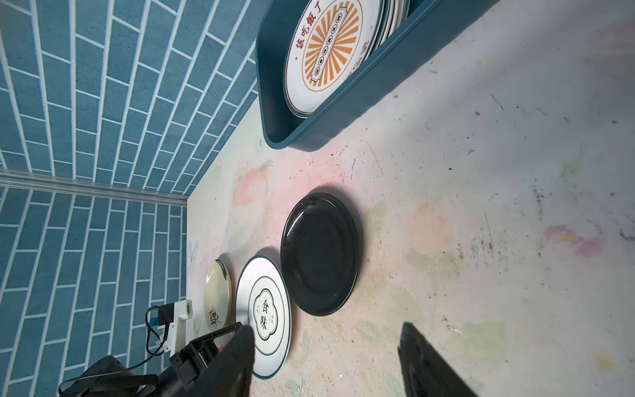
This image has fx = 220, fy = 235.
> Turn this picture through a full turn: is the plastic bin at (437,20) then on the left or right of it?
Right.
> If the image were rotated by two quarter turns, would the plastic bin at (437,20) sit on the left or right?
Left.
